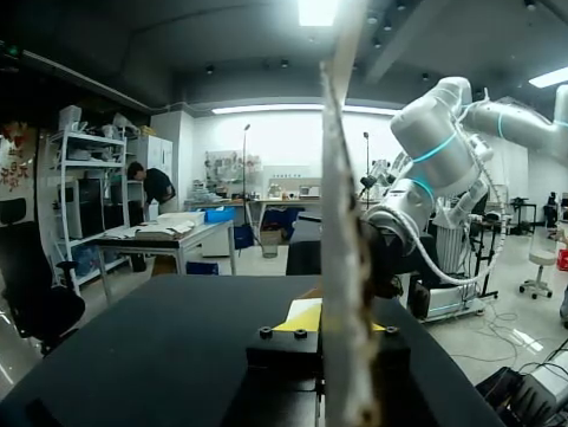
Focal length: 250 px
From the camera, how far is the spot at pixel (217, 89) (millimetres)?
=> 4140 mm, roughly.
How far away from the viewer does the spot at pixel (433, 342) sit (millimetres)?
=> About 319 mm from the camera.
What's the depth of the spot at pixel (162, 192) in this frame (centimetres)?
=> Roughly 307.9 cm.
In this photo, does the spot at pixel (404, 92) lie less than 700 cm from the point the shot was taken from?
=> Yes
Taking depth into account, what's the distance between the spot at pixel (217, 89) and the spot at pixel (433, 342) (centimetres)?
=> ~483.1 cm
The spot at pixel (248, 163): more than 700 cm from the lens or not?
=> No
